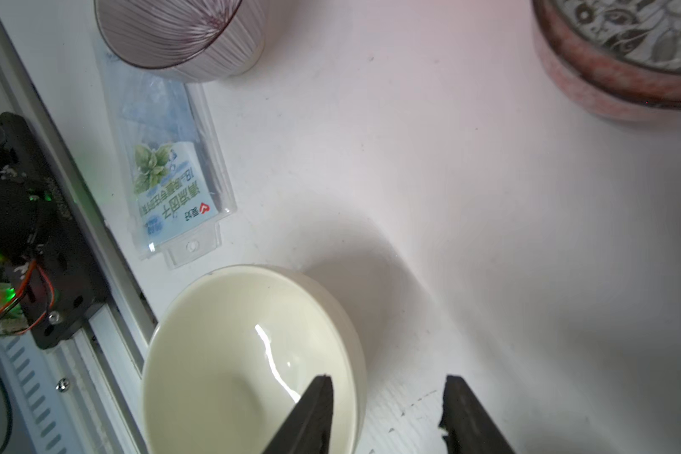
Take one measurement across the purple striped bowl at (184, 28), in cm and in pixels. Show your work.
True size ≈ 9.9 cm
Opposite edges: (99, 30), (263, 30)
Size in the image = 263 - 99 = 164 px
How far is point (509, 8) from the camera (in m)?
0.18
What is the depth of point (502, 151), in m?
0.18
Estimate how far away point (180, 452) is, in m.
0.15
